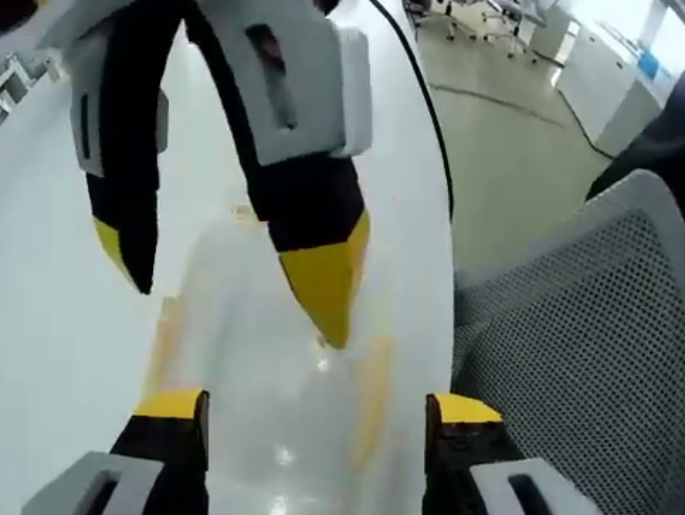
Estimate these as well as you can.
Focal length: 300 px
How far back from the lens is the point at (251, 332)? 20 centimetres, roughly.
Of the point at (528, 39) and the point at (369, 342), which is a longer way from the camera? The point at (528, 39) is further.
Which is the more faraway one, the point at (407, 109) or the point at (538, 285)? The point at (407, 109), I'd say.
Please estimate how far the point at (528, 39) lies from the point at (251, 332). ~416 centimetres
Has the point at (502, 270) got more than 10 centimetres of space between it and the camera? yes
